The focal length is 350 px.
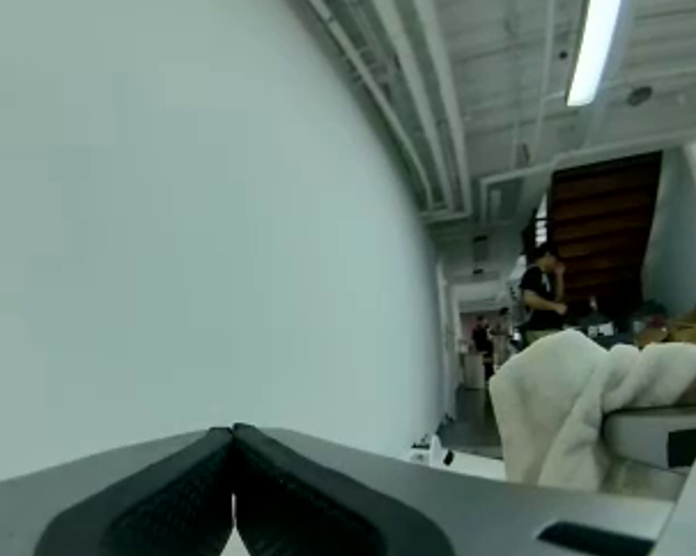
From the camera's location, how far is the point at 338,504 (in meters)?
0.071

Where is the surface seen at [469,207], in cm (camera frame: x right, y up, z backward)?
(125.5, 68.9, -366.4)

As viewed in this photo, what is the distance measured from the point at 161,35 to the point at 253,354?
0.647m

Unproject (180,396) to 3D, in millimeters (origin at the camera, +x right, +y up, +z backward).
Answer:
(-240, -185, -467)

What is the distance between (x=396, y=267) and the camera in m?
2.058

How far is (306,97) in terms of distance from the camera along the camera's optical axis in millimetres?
1117

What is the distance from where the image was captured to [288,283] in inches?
32.47

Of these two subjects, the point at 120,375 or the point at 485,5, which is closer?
the point at 120,375

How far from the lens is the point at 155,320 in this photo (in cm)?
43.4

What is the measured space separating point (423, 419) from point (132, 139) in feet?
8.746

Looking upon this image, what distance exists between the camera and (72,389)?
30.3cm

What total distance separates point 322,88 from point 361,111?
0.618 m

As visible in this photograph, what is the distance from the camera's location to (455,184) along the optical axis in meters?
3.234

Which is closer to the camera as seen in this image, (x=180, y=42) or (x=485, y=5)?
(x=180, y=42)

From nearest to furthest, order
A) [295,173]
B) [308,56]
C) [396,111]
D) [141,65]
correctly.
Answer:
1. [141,65]
2. [295,173]
3. [308,56]
4. [396,111]

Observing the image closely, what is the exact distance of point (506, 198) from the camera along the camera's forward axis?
12.394 feet

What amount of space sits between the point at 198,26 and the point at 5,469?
859 millimetres

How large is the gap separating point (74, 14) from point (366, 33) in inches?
59.55

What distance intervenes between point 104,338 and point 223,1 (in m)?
0.883

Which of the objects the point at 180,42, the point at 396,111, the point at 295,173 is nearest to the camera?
the point at 180,42

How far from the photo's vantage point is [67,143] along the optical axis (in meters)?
0.313

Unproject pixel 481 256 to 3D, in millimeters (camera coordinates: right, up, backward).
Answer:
(1820, 280, -4948)

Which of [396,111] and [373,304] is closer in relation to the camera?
[373,304]
